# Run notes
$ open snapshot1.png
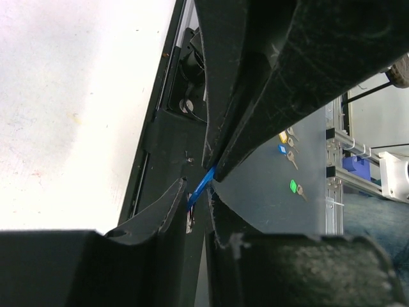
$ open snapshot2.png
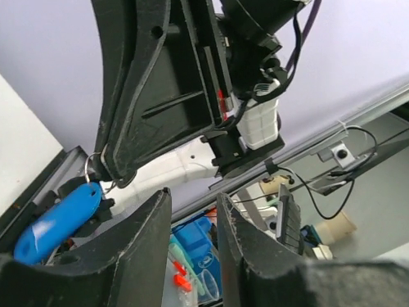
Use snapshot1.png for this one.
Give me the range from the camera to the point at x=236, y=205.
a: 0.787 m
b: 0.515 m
b
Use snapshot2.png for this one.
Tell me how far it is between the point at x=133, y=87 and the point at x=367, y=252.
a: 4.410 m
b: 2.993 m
b
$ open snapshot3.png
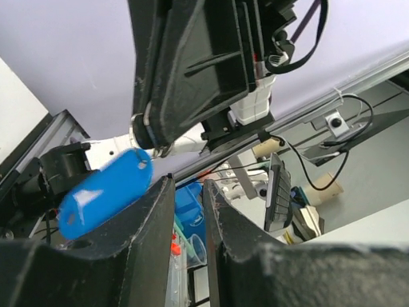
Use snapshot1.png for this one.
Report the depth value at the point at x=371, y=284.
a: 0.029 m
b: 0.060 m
a
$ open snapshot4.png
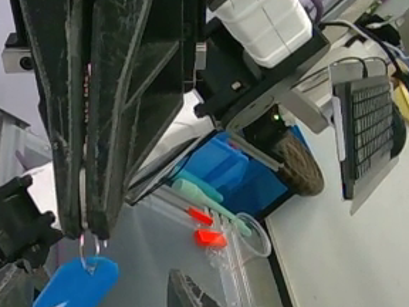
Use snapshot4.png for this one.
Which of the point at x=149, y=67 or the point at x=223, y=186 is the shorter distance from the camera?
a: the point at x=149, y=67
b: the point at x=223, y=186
a
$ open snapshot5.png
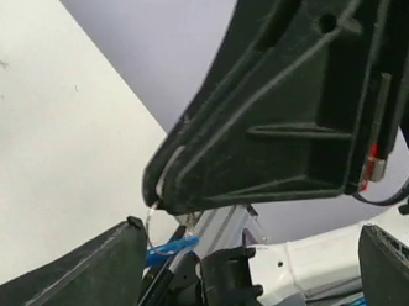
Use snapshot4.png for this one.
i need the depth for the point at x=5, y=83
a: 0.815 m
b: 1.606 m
a
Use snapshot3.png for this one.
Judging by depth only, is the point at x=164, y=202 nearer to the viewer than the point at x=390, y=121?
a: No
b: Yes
b
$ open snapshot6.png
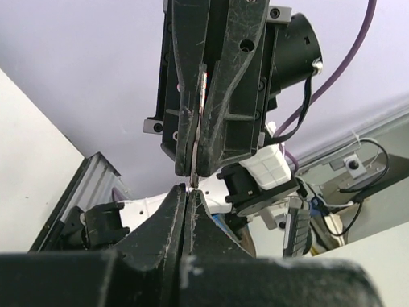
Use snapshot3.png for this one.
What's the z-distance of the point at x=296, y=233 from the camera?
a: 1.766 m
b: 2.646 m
b
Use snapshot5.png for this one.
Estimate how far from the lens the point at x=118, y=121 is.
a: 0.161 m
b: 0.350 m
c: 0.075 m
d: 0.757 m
d
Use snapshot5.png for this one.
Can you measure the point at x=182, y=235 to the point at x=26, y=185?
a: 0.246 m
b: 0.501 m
a
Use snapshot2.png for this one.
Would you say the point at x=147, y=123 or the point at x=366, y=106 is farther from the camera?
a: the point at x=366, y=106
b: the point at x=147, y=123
a
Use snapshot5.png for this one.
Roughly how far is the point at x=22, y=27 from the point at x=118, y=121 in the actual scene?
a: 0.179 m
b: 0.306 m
a
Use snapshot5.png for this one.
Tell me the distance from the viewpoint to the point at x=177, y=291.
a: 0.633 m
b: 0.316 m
a
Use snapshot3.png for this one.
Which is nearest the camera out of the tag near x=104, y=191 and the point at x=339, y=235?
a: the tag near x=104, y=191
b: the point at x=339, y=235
a
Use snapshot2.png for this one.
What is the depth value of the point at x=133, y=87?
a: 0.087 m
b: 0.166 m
b
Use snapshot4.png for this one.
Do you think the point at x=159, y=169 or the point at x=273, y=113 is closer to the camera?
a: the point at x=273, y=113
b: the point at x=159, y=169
b
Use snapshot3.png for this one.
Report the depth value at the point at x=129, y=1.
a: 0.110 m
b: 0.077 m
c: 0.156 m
c
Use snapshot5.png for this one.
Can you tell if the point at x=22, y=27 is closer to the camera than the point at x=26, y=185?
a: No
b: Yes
a
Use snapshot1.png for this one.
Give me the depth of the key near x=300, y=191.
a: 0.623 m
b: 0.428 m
a
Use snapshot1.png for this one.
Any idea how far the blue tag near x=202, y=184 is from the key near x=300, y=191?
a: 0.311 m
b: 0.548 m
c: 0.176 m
b
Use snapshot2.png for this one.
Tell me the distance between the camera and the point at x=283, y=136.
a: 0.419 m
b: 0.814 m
b
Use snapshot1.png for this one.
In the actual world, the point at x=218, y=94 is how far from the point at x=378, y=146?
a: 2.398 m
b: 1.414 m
a
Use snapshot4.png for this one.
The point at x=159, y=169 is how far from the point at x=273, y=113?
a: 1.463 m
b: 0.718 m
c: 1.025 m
b
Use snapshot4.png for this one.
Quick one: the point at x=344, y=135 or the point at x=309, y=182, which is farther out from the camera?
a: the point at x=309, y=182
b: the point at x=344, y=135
a
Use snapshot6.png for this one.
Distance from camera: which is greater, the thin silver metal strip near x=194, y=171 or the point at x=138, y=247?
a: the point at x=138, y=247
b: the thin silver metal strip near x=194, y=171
b
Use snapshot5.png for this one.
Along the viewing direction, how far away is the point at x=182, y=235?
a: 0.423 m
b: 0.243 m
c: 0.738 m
c
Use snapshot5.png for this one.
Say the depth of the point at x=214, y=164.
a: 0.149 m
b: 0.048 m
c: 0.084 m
a
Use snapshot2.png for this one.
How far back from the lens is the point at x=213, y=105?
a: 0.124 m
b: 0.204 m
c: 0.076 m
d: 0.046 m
b
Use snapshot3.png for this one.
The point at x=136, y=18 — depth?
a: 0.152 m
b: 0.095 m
a
